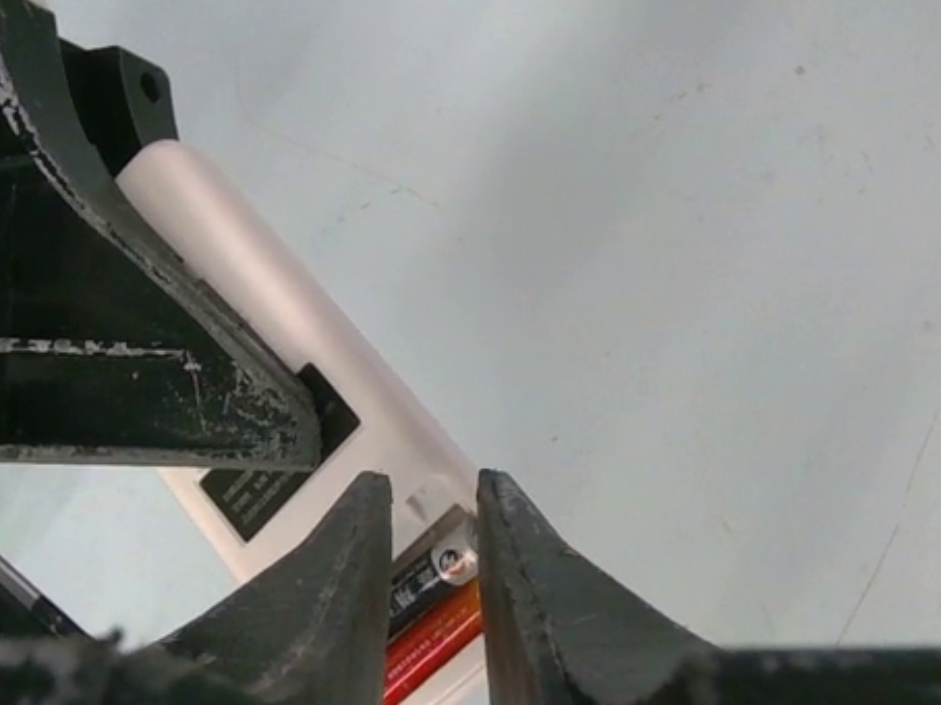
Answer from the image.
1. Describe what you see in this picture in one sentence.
A dark gripper is over a white device with an open battery compartment holding a black battery and an orange-red one, on a pale, slightly marked surface.
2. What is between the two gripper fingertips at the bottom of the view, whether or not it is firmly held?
A battery end, in the white device
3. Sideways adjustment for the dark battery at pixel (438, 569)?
Right: 0.1 cm.
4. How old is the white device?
I can't tell its age from the photo.
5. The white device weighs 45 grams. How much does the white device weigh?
The white device weighs 45 grams.
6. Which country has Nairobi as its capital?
Kenya
